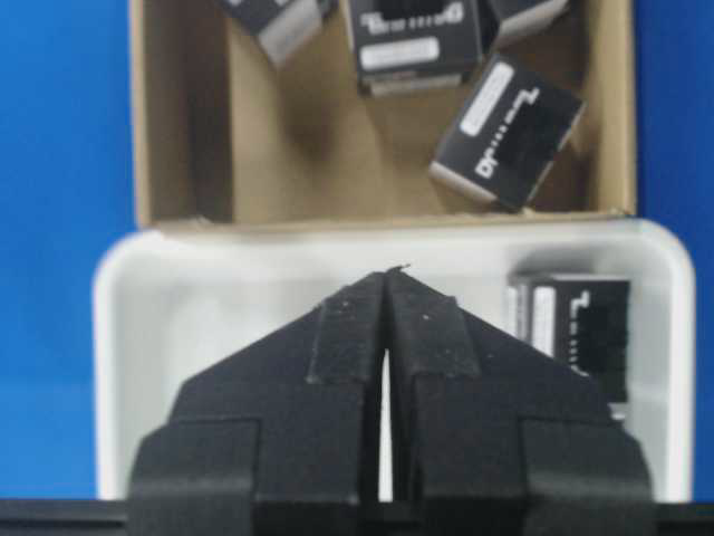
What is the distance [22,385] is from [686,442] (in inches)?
13.66

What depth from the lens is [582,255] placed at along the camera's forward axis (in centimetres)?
36.0

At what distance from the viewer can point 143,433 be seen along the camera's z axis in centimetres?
37.8

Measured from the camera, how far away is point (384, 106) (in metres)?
0.386

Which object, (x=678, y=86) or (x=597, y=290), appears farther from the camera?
(x=678, y=86)

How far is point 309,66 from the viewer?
1.268 feet

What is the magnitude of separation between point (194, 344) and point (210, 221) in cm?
6.7

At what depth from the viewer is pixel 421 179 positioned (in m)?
0.387

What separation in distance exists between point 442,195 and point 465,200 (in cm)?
1.3

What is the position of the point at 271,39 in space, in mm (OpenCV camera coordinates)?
(-39, -115, 350)

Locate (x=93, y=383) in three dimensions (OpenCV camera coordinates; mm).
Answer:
(-142, 57, 396)

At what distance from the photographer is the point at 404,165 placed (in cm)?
38.7

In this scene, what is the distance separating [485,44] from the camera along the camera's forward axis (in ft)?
1.196

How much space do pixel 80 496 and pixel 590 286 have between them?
29.1cm

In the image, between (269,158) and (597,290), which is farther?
(269,158)

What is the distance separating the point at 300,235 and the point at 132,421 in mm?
130

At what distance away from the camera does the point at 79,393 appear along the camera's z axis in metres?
0.396

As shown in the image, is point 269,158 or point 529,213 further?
point 269,158

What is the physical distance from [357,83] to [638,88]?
5.78 inches

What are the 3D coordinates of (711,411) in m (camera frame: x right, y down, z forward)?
(0.189, 0.070, 0.382)

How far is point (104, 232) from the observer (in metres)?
0.392
